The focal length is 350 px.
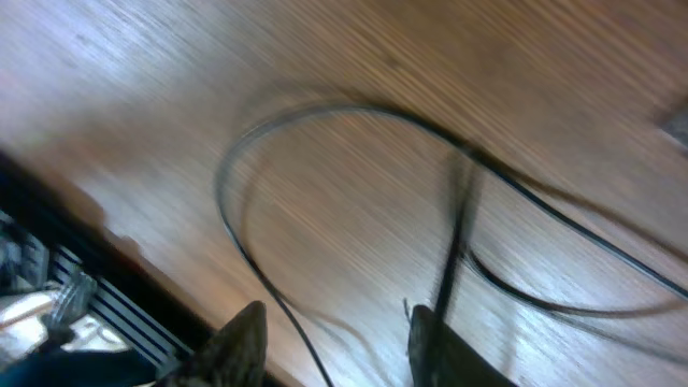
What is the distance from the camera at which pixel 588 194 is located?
14.7 centimetres

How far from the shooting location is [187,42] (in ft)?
0.60

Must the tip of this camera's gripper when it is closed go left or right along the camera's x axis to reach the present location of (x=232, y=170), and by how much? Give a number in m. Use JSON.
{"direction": "left", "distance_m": 0.064}

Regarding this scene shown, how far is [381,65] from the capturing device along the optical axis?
0.15 metres

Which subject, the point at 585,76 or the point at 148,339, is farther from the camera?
the point at 148,339

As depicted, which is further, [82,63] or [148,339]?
[148,339]

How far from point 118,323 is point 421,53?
317 millimetres

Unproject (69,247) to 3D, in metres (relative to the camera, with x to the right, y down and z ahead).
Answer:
(-0.218, 0.045, 0.277)

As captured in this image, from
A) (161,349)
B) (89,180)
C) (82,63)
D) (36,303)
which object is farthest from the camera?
(36,303)

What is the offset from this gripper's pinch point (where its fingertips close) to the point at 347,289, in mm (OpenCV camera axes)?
(4, 25, 121)

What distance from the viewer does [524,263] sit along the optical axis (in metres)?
0.17

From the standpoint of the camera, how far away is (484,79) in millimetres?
143

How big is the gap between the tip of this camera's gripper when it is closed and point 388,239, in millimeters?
100

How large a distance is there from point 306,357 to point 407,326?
3.54 inches

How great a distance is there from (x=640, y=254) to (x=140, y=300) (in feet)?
1.06

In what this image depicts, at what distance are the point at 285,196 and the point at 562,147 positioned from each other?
0.456 feet

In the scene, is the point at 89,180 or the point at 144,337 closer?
the point at 89,180

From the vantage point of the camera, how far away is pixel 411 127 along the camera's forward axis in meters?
0.16

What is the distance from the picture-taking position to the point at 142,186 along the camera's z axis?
0.24 meters

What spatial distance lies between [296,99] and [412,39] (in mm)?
63

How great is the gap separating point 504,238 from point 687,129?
77 mm

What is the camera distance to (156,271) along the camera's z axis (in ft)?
0.91

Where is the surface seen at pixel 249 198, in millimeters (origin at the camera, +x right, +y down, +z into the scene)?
(-55, 4, 212)

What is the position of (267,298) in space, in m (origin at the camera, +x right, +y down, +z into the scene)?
(-0.052, 0.075, 0.245)

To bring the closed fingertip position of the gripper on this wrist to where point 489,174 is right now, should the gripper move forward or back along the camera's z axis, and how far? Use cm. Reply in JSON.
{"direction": "forward", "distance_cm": 6.3}

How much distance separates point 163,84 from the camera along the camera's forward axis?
0.20 m

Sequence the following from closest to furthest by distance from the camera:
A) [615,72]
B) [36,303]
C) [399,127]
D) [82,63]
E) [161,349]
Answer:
[615,72] → [399,127] → [82,63] → [161,349] → [36,303]
